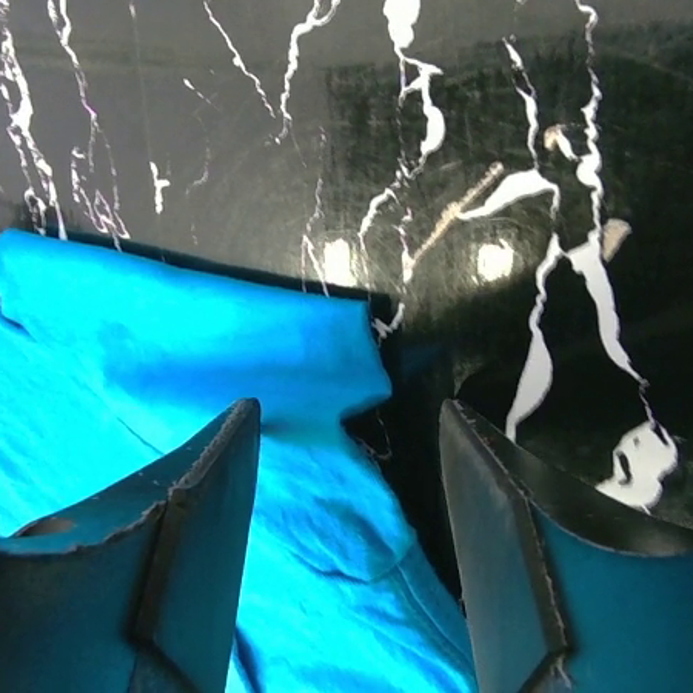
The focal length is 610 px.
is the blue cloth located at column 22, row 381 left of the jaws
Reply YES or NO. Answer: YES
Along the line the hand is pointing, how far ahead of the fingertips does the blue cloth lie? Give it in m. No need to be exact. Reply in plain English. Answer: I'd say 0.09 meters.
